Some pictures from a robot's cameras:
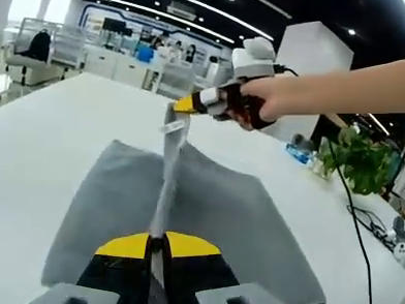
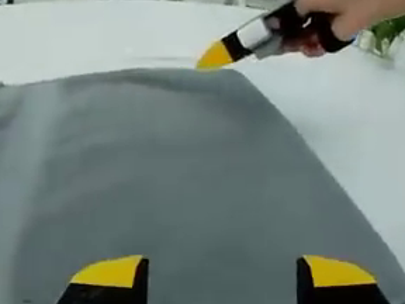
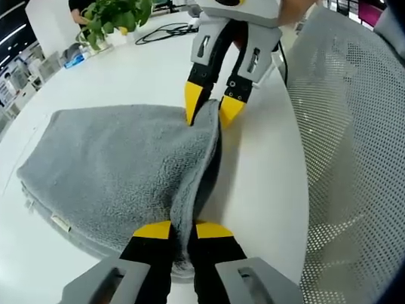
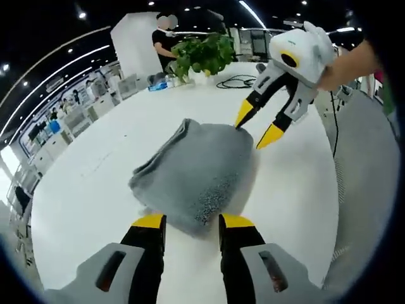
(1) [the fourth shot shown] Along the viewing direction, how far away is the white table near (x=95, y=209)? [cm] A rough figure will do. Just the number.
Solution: 22
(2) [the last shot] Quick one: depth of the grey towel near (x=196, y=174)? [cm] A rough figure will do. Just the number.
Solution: 19
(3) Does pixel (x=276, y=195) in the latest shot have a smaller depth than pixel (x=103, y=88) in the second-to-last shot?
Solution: Yes.
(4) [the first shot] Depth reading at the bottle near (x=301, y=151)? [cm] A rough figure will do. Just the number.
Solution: 108
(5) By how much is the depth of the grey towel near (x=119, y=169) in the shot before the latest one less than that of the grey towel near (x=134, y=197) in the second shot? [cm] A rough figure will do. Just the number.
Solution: 8
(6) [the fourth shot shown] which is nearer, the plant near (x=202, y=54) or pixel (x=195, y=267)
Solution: pixel (x=195, y=267)
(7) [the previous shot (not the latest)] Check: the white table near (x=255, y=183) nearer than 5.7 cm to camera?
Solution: No.
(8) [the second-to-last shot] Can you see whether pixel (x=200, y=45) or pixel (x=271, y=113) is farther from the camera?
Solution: pixel (x=271, y=113)
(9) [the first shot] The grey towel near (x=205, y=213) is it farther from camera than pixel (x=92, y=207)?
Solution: Yes.
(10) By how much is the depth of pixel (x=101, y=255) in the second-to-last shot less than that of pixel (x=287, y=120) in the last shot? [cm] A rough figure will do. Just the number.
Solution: 6
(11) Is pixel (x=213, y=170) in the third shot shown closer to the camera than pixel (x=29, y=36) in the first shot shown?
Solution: Yes.
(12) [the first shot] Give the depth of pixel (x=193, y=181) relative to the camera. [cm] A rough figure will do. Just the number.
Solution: 43
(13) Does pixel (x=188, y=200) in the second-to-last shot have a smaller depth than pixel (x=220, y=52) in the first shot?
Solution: Yes.
